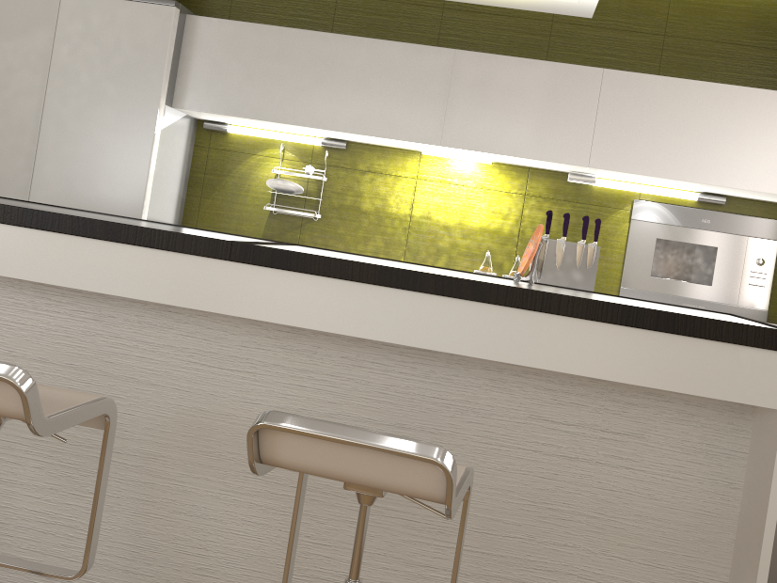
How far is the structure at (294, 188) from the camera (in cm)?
400.0
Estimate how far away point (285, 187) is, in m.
3.946
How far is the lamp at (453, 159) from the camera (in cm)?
397.0
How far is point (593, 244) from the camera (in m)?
3.736
